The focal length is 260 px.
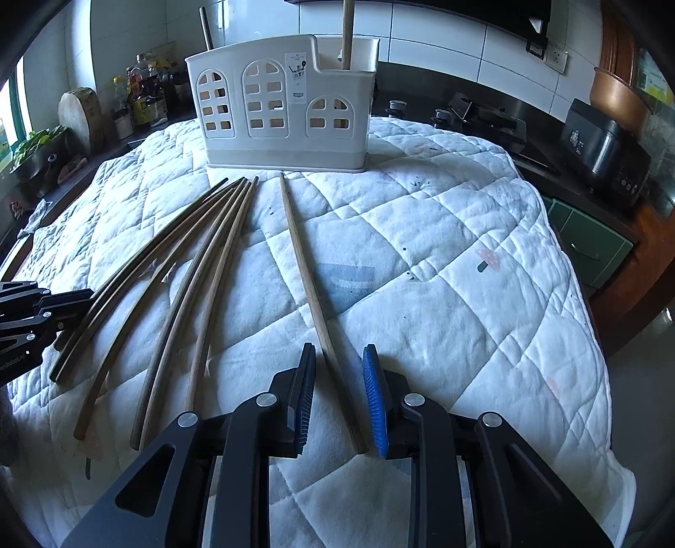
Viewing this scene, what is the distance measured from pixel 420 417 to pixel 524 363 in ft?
0.345

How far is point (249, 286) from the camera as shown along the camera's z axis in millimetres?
154

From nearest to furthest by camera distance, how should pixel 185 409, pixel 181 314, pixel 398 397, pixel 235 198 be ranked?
pixel 398 397
pixel 185 409
pixel 181 314
pixel 235 198

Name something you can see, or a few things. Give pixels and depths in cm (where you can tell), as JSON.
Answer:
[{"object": "white utensil holder", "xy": [278, 105], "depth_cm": 19.3}, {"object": "black rice cooker", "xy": [603, 152]}, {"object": "wooden block", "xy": [80, 113]}, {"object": "white quilted cloth", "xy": [443, 252], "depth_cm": 17.6}]

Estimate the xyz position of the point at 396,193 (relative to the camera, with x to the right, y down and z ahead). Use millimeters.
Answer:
(55, -85, 222)

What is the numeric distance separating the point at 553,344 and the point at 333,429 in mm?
154

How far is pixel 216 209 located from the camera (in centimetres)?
20.0

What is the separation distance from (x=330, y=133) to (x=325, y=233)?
0.363ft

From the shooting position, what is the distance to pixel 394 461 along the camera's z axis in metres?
0.095

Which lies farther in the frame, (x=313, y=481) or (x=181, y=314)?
(x=181, y=314)

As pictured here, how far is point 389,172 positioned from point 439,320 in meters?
0.175

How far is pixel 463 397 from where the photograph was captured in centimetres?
11.3

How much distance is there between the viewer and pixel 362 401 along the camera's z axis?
0.114m

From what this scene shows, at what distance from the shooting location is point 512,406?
4.21 inches

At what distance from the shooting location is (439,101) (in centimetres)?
68.8

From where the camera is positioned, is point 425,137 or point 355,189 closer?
point 355,189

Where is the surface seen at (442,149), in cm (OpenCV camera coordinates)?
(14.8, -19.3, 30.5)

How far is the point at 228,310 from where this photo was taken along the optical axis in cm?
14.3
